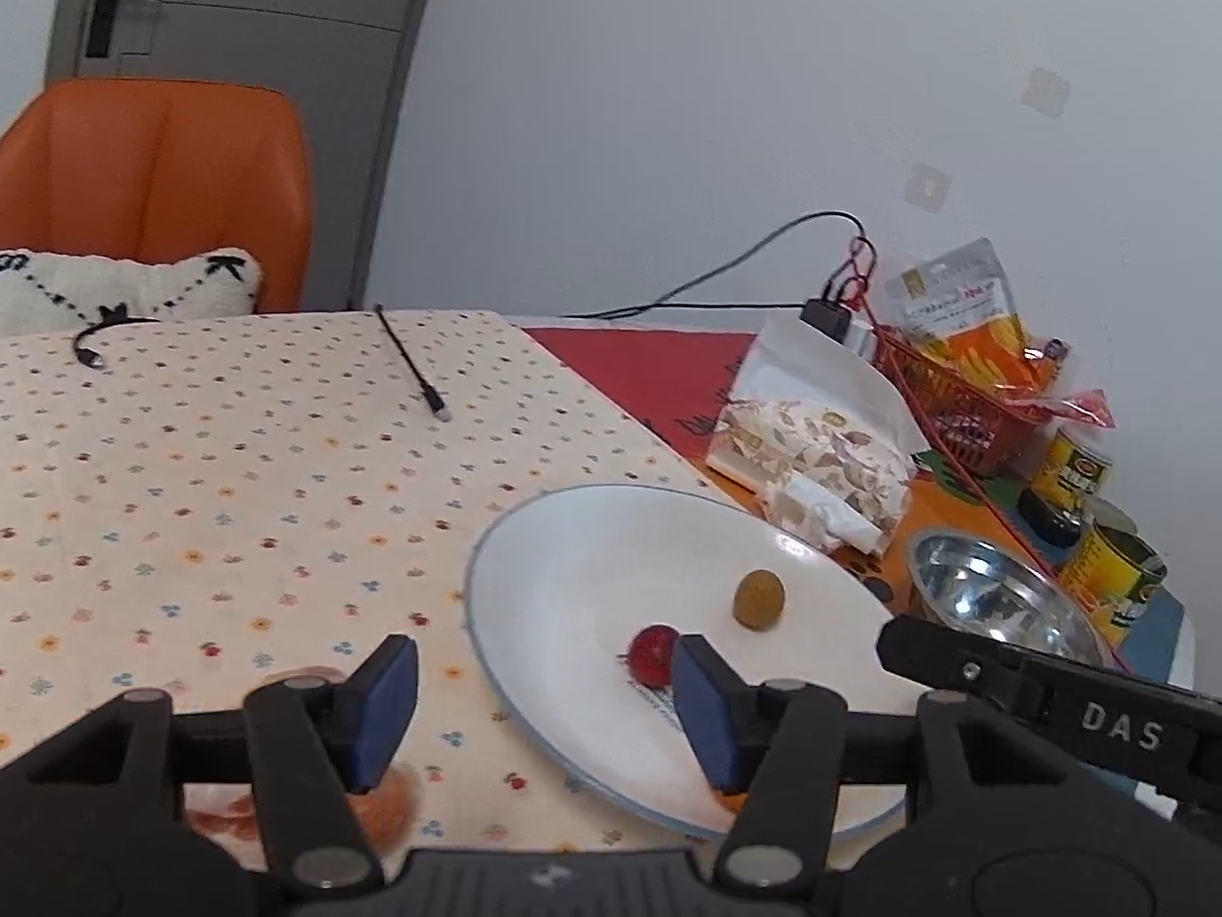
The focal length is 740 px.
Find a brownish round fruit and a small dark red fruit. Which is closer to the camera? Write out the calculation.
Brownish round fruit: at (757, 603), depth ≈ 33.7 cm
Small dark red fruit: at (647, 656), depth ≈ 28.9 cm
Depths: 28.9 < 33.7
Closer to the camera: small dark red fruit
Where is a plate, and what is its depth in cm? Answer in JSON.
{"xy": [570, 572], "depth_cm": 33.3}
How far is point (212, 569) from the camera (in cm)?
29.6
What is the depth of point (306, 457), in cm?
38.8
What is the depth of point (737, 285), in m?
1.03
